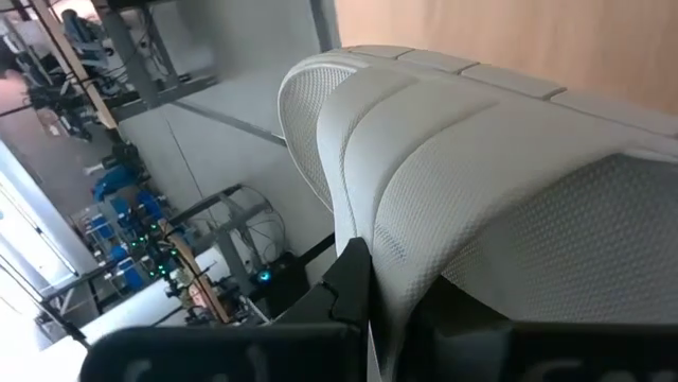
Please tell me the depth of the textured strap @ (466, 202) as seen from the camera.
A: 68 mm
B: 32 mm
A
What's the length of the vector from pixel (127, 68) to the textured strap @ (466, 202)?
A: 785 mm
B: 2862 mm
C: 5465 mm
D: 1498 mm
B
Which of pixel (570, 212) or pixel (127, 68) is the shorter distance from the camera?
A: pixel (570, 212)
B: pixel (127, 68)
A
